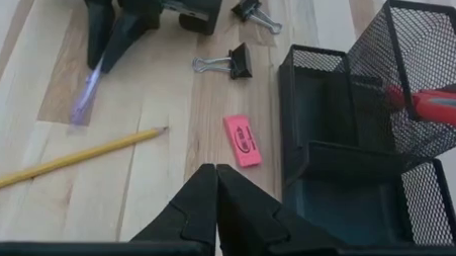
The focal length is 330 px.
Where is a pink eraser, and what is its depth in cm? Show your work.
Pixel: (236, 122)
Edges: (234, 116), (250, 165)
Size in the image = √((250 - 234)² + (165 - 116)²) = 52 px
True size ≈ 4.7 cm
Depth = focal length · true size / size in the image = 330 · 4.7 / 52 = 29.8 cm
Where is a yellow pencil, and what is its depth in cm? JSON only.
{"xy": [39, 169], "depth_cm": 26.5}
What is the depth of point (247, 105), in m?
0.31
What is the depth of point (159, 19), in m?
0.32
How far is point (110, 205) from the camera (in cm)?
26.0
